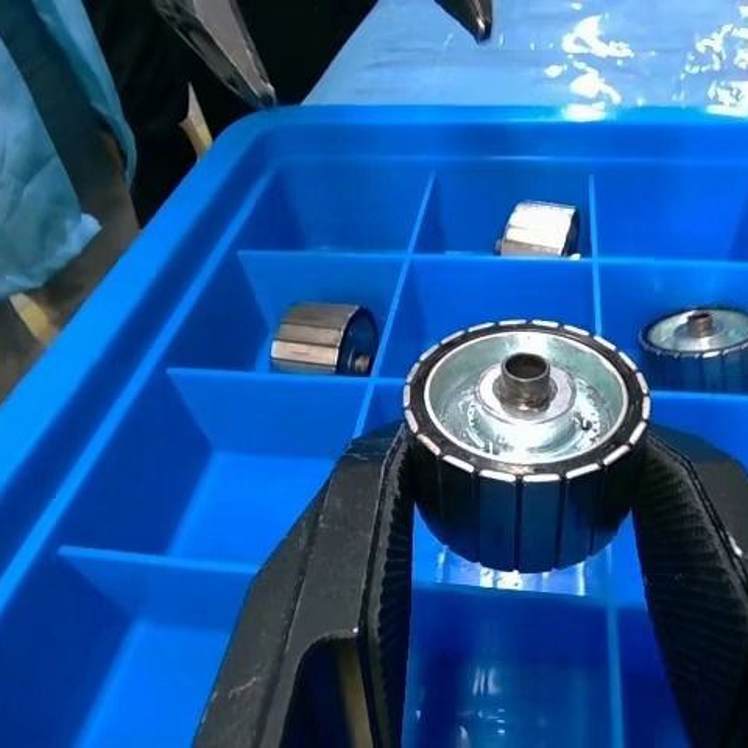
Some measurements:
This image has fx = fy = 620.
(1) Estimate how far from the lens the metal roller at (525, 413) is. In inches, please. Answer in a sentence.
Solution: The distance between the lens and the metal roller at (525, 413) is 3.3 inches.
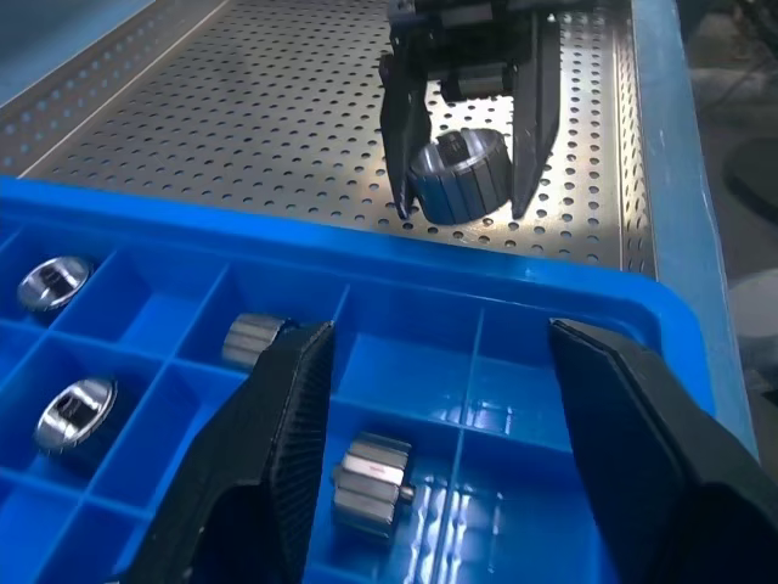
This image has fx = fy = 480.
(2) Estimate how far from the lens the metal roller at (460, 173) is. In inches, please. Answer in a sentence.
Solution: The distance between the lens and the metal roller at (460, 173) is 6.3 inches.
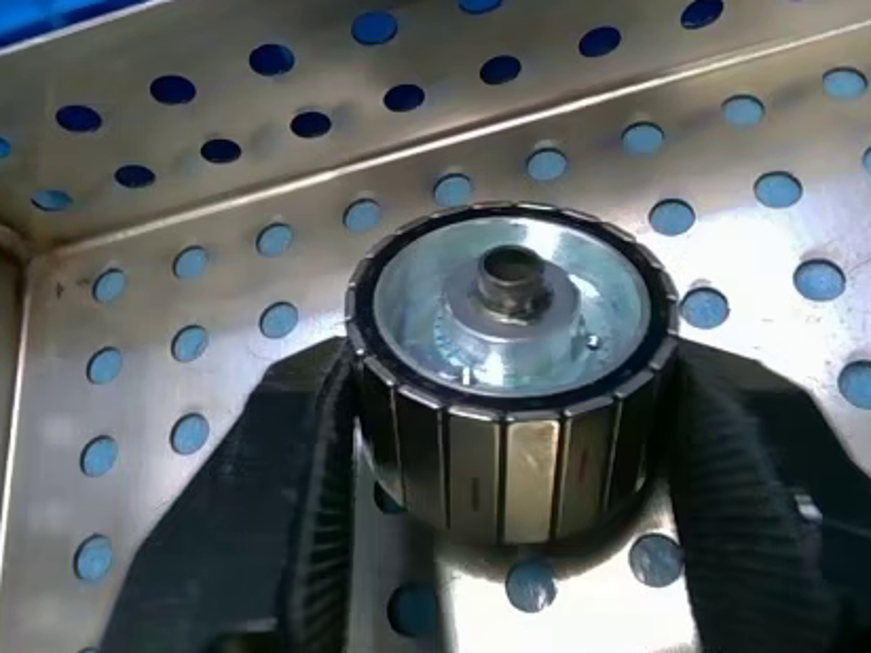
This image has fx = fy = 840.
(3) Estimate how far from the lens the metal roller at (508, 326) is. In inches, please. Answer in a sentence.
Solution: The distance between the lens and the metal roller at (508, 326) is 3.4 inches.
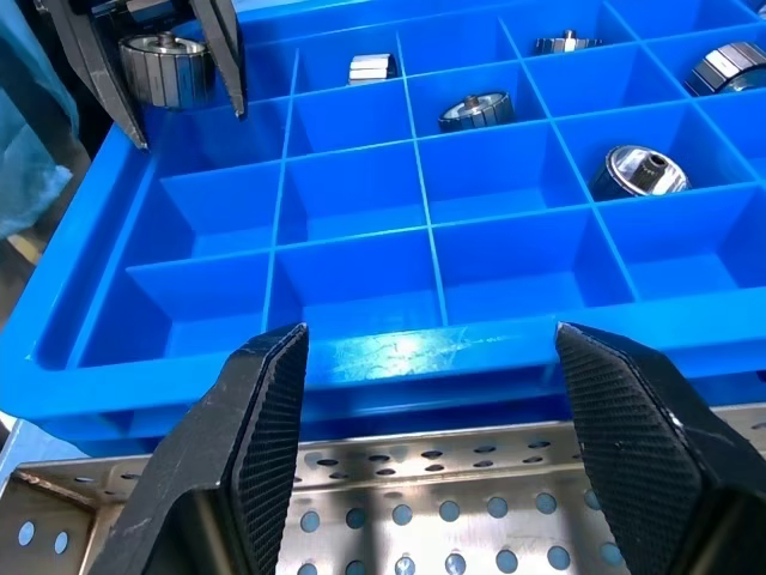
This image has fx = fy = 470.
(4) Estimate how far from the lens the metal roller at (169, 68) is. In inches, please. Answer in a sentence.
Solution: The distance between the lens and the metal roller at (169, 68) is 6.6 inches.
